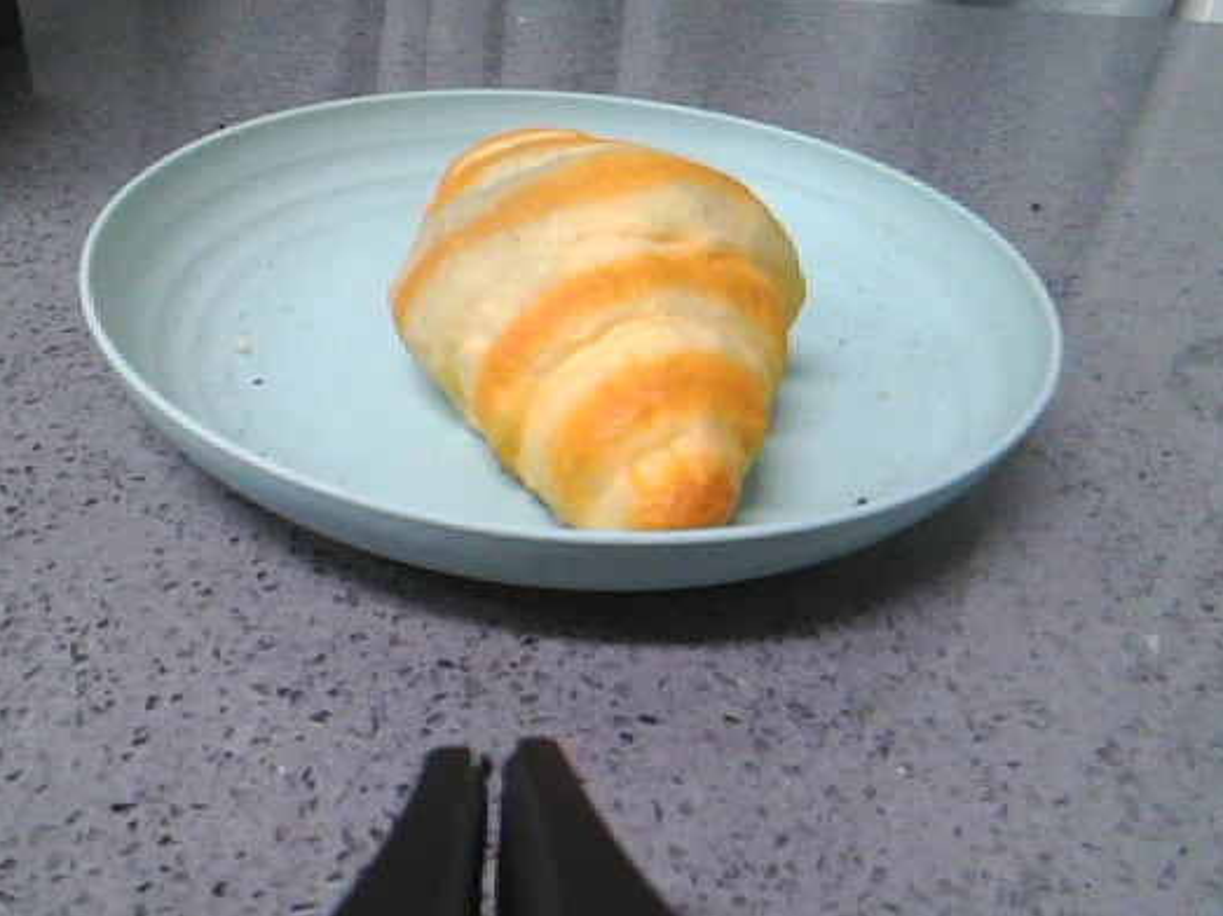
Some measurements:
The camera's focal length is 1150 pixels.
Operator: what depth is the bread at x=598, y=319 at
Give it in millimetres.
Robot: 202 millimetres
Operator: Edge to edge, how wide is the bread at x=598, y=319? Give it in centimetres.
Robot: 7.7 centimetres
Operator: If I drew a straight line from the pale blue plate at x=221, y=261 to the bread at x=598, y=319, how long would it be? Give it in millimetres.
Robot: 112 millimetres
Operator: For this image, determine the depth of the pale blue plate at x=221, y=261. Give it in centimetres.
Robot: 27.2 centimetres
